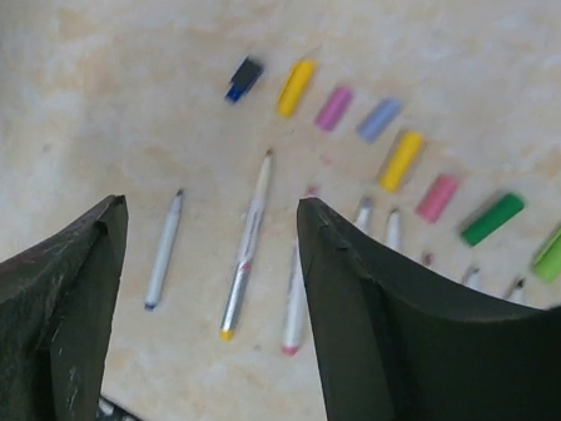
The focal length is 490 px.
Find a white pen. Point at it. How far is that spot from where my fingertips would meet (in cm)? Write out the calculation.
Where the fingertips would meet: pixel (214, 207), depth ≈ 14.9 cm
White pen: pixel (261, 189), depth ≈ 33.9 cm
Forward = object depth − fingertip depth = 33.9 − 14.9 = 19.0 cm
Right of the fingertips ≈ 2.8 cm
Down from the fingertips ≈ 1.4 cm
Distance = √(forward² + right² + down²) = √(19.0² + 2.8² + 1.4²) = 19.3 cm
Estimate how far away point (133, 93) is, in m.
0.371
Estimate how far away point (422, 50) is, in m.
0.327
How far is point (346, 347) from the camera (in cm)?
9.8
